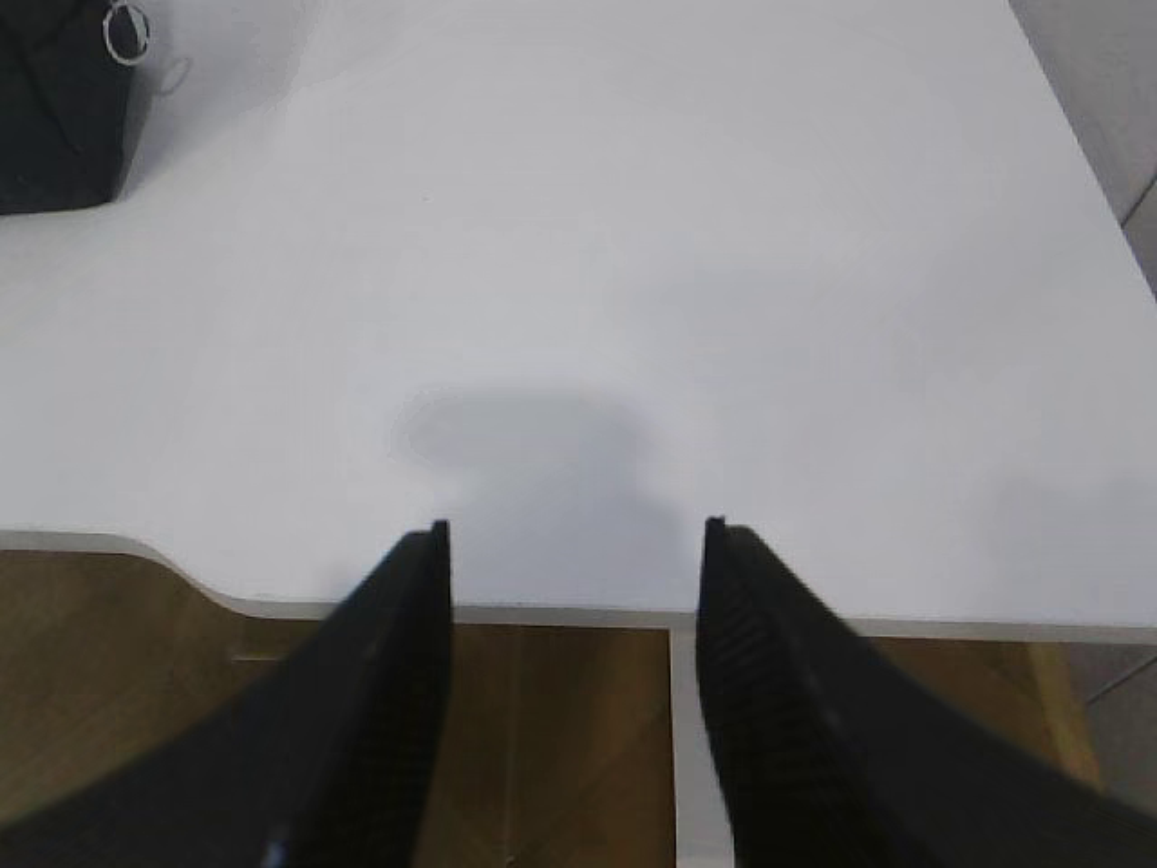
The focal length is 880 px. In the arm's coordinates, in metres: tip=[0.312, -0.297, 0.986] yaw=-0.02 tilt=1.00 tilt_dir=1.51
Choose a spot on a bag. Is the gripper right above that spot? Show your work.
Bag: pixel (69, 53)
Spot straight below the gripper: (527, 815)
Gap right in the picture: about -0.215 m
Gap up in the picture: about 0.315 m
Picture right, in the arm's axes = (cos(yaw), sin(yaw)) = (cos(-0.02), sin(-0.02)) = (1.000, -0.020)
Picture up, in the arm's axes = (-sin(yaw), cos(yaw)) = (0.020, 1.000)
Move = gap right * picture right + gap up * picture up = -0.215 * (1.000, -0.020) + 0.315 * (0.020, 1.000) = (-0.209, 0.319) m
Goal = tip + move = (0.312, -0.297) + (-0.209, 0.319) = (0.103, 0.022) m
Length of the move = sqrt((-0.209)^2 + 0.319^2) = 0.381 m
Lined up (within 0.02 m)? 0.381 >= 0.02, so no
